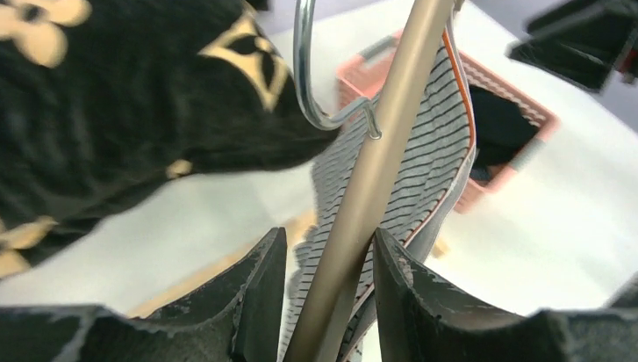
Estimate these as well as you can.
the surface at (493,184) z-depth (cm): 48.6
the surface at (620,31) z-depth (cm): 26.2
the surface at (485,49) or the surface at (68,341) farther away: surface at (485,49)
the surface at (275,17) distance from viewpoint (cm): 73.8
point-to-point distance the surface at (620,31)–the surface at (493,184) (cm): 25.1
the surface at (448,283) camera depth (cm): 8.9
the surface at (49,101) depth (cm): 40.8
